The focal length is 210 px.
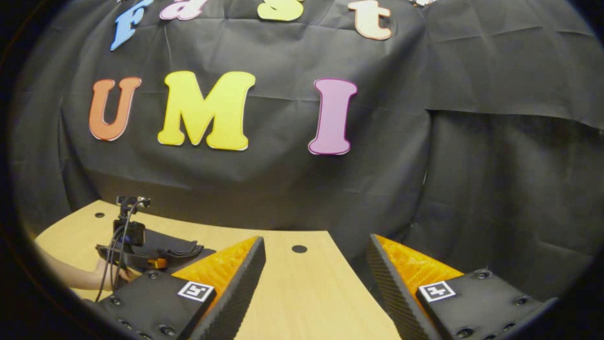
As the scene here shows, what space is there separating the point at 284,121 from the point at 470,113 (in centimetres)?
74.2

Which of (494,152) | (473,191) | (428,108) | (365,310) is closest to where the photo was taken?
(365,310)

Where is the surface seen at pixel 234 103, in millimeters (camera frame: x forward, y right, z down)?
(669, -239, -257)

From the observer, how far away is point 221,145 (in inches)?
27.25

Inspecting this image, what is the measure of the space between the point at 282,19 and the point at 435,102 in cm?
76.0

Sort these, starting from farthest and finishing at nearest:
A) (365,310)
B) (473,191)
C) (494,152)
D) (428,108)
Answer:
1. (428,108)
2. (473,191)
3. (494,152)
4. (365,310)

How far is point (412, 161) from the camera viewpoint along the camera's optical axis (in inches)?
32.01

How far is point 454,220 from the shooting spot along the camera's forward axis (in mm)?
694

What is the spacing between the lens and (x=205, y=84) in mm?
637

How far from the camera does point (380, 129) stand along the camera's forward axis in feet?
2.584

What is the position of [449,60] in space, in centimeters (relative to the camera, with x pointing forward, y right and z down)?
(60.2, 61.8, -51.3)

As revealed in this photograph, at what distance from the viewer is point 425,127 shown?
785mm

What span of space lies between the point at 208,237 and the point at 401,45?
119.1 cm

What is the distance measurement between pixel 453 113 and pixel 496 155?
0.917 ft

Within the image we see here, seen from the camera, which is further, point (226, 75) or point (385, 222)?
point (385, 222)

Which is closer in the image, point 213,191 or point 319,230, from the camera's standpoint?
point 213,191

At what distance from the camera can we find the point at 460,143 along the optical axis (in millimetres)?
661

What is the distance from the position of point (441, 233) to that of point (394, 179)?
37.1cm

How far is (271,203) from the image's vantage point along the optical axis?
0.788m

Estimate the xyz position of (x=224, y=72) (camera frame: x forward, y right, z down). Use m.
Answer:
(0.640, -0.288, -0.390)

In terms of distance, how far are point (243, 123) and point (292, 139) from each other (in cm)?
18.4

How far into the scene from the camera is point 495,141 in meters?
0.519
